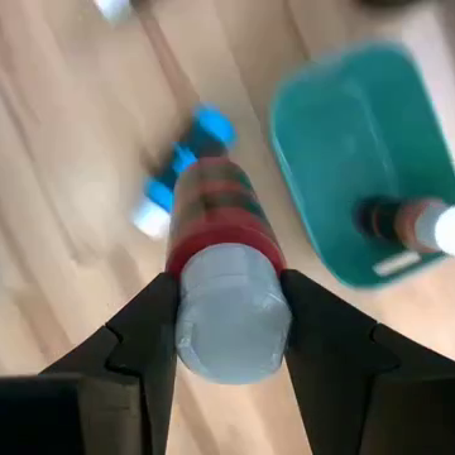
Can you tell how far the red bottle @ 223,253 is from the camera? Measure in inches. Reply in plain English.
Answer:
Roughly 3.9 in from the viewpoint.
From the jaws, how far left or right is the red bottle @ 223,253? Measure in inches. Reply in plain English.
Answer:
For the red bottle @ 223,253: 0.2 in left.
